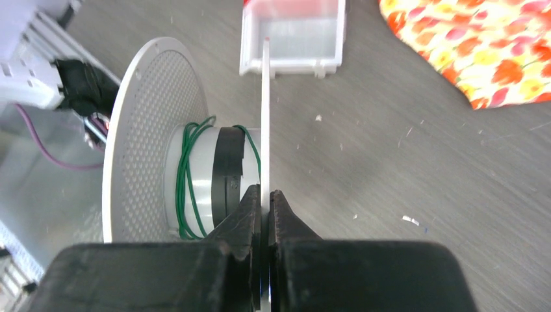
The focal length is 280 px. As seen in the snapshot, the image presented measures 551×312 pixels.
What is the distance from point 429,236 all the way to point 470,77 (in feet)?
0.86

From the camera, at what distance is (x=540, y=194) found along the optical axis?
16.87 inches

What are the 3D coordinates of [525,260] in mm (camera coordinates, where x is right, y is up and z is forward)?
(396, -157, 433)

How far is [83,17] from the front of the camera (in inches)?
24.88

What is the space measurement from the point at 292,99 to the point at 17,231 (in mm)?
731

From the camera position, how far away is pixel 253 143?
0.18 metres

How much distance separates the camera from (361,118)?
0.49 meters

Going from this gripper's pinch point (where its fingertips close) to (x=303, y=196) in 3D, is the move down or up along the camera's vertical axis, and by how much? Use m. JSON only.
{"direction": "down", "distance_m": 0.050}

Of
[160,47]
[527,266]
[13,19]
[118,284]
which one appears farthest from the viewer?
[13,19]

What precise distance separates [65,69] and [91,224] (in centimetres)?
33.9

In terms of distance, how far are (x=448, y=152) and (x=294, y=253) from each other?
0.51 meters

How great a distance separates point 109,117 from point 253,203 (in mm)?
582

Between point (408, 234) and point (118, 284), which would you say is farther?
point (408, 234)

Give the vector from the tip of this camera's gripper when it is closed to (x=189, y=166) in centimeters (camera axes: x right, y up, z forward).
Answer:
(-4.7, 1.4, 2.0)

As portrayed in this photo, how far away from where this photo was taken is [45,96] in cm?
43.9

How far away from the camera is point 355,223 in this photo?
0.49 m

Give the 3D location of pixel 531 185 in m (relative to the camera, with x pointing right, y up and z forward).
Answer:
(0.402, -0.040, 0.431)

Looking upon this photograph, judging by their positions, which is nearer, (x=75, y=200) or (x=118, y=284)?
(x=118, y=284)

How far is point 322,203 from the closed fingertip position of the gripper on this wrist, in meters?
0.38

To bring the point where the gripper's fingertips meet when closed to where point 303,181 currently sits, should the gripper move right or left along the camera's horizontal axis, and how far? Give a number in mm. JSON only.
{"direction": "right", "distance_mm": 61}

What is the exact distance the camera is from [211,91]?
55.8 centimetres

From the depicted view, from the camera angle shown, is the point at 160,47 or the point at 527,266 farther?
the point at 527,266

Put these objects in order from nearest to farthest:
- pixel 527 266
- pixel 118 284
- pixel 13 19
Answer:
pixel 118 284 → pixel 527 266 → pixel 13 19

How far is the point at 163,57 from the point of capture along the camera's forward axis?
164 mm

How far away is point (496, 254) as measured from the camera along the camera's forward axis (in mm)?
442

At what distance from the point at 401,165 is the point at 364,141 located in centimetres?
7.3

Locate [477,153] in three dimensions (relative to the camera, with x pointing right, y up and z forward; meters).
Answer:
(0.331, 0.010, 0.449)
